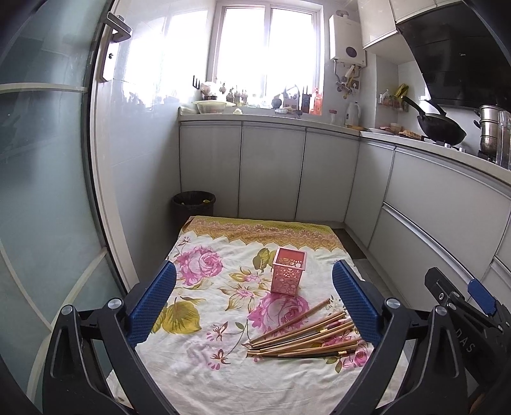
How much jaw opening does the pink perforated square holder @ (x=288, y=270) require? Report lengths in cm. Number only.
7.0
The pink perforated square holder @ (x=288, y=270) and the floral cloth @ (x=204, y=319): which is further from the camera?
pink perforated square holder
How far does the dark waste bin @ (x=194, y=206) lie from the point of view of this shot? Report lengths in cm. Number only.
100.2
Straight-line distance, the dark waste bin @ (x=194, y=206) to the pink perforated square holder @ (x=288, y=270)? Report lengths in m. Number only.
0.702
